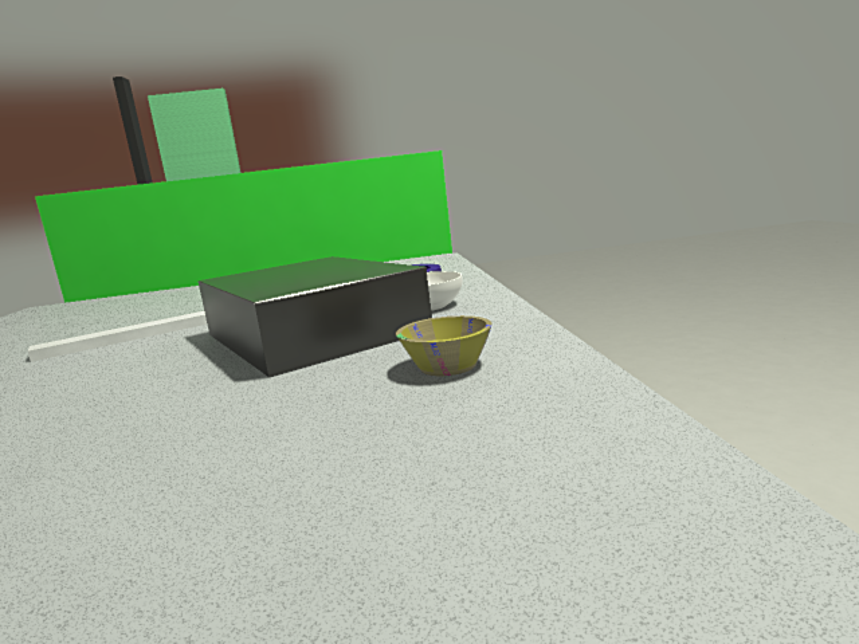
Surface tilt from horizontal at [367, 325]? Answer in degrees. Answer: 90
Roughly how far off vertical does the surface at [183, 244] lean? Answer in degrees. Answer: 0
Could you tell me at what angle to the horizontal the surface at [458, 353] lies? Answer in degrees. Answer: 64
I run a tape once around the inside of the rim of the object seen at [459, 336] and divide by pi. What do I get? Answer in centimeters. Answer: 7.2
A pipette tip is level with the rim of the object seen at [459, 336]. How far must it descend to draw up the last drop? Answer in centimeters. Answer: 2.7
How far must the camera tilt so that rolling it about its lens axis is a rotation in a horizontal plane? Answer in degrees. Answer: 76
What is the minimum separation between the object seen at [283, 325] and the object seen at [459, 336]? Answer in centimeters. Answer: 6.6
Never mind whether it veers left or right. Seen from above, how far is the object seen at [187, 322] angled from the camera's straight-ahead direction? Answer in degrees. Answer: 60
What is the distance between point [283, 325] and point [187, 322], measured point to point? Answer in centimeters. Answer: 32.0
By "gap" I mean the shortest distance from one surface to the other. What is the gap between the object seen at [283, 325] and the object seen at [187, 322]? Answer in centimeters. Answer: 7.4
